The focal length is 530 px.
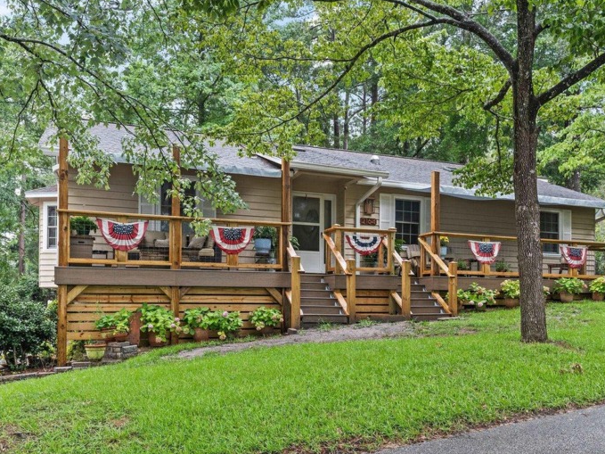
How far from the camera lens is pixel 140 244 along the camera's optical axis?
10.7m

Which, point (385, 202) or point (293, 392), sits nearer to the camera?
point (293, 392)

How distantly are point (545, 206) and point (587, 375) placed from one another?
1063 cm

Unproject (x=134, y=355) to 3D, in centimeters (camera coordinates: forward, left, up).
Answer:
(863, 268, -205)

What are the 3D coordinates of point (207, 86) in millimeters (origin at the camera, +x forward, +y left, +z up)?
(18698, 3275, 4823)

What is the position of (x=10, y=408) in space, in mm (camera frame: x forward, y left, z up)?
(5054, 2695, -1680)

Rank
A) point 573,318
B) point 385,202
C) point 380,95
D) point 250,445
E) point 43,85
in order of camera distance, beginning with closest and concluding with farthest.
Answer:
1. point 250,445
2. point 43,85
3. point 573,318
4. point 385,202
5. point 380,95

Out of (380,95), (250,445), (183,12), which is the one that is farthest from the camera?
(380,95)

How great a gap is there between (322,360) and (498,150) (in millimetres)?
5408

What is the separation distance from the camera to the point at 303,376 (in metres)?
5.56

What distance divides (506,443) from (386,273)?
291 inches

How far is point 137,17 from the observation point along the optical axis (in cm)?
525

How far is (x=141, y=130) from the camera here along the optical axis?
16.7 ft

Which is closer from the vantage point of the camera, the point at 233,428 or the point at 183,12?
the point at 233,428

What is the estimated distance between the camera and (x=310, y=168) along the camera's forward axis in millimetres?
11272

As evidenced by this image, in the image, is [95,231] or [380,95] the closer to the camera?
[95,231]

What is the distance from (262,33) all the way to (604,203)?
1185 cm

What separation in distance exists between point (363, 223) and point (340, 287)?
262 centimetres

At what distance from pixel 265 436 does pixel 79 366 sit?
18.3 ft

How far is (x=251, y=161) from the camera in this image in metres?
11.9

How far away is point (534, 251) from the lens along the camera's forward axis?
686 cm

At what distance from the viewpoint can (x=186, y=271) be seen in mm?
9631

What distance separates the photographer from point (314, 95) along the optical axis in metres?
8.25
